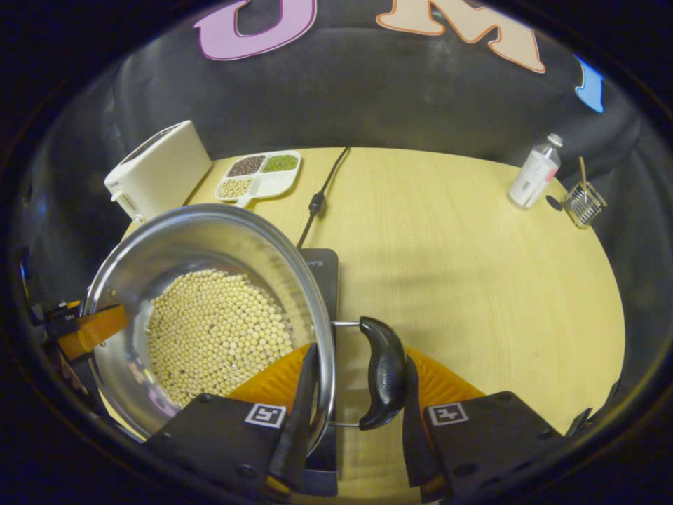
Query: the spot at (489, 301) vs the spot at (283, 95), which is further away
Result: The spot at (283, 95).
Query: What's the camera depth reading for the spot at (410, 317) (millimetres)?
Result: 238 mm.
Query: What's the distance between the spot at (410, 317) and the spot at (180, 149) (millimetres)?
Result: 501 mm.
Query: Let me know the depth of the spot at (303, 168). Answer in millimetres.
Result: 405 mm.
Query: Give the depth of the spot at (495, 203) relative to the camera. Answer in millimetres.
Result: 341 mm.
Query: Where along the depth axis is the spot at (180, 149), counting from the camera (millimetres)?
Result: 310 mm.
